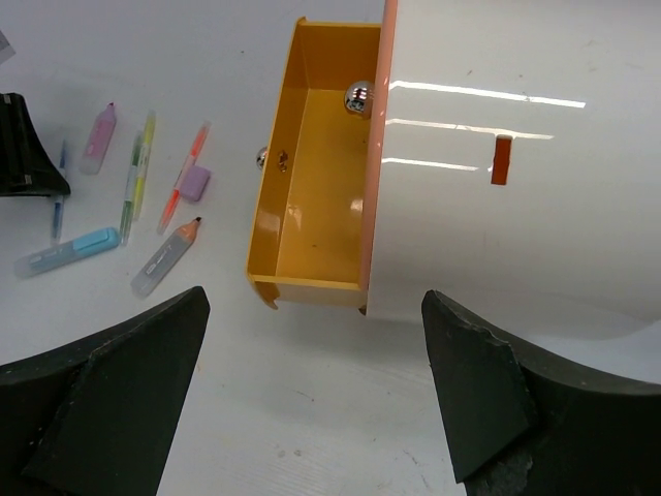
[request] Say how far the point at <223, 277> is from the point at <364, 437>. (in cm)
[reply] 21.6 cm.
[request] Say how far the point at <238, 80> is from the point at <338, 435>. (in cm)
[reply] 44.5 cm.
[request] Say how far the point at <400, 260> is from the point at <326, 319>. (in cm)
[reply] 21.2 cm.
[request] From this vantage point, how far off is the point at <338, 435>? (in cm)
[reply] 37.4 cm.
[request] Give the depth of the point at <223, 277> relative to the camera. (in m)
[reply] 0.437 m.
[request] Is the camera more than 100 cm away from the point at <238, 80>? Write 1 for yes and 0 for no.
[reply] 0
